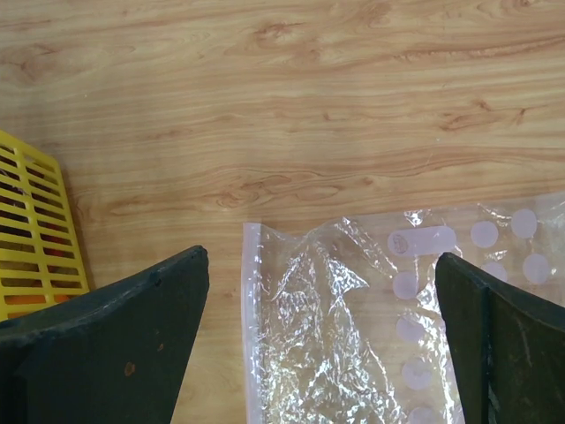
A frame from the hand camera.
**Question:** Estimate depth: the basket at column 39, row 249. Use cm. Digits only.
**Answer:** 33.7

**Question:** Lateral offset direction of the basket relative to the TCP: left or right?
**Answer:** left

